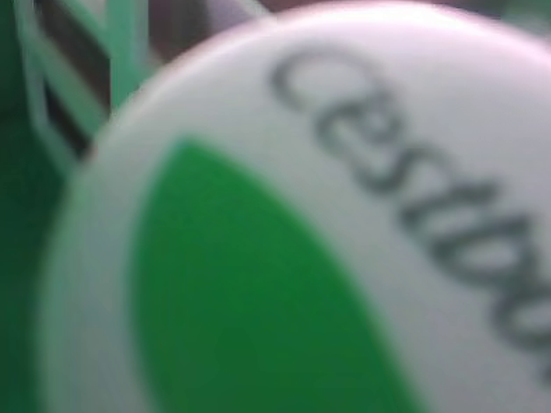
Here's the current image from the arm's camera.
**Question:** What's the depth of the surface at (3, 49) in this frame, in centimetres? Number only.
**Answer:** 56.3

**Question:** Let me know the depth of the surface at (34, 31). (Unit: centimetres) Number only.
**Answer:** 45.3

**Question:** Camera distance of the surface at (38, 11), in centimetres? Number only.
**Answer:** 44.2

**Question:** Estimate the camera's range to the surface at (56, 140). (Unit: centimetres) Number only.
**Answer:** 53.8

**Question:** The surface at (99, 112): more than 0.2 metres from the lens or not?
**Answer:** yes

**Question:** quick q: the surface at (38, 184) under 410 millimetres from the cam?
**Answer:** no

